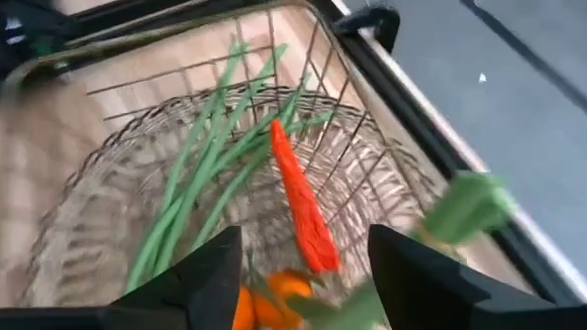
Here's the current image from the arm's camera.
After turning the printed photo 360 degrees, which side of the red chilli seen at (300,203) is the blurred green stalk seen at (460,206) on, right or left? right
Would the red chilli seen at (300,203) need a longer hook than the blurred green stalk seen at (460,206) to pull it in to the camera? yes
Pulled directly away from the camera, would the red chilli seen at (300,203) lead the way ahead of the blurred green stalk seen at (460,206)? yes
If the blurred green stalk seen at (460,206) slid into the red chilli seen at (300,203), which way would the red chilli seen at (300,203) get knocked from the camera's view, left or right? left
